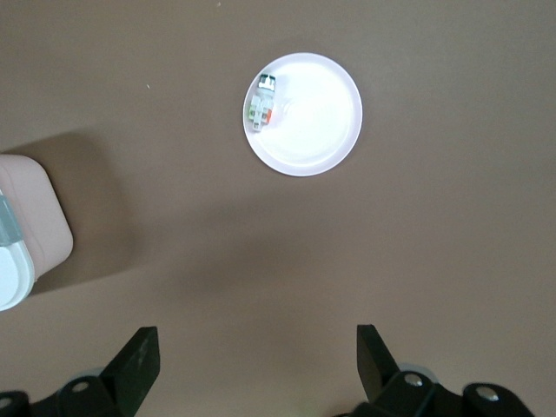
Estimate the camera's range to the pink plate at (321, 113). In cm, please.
53.1 centimetres.
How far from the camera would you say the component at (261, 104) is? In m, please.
0.500 metres.
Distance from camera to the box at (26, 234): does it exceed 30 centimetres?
Yes.
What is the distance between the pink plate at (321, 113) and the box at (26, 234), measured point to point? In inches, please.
18.5 inches.
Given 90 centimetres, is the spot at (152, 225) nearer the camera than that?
Yes.
